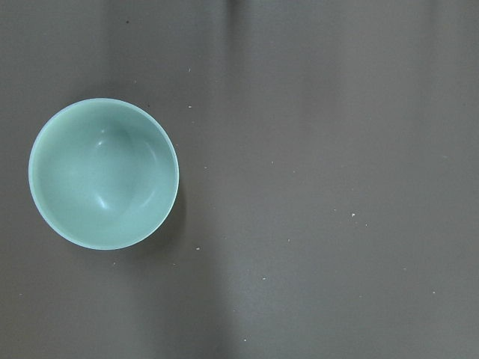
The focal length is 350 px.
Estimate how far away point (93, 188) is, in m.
0.354
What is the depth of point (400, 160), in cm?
35.5
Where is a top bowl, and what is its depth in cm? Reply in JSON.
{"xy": [103, 173], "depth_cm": 35.6}
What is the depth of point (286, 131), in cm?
35.5
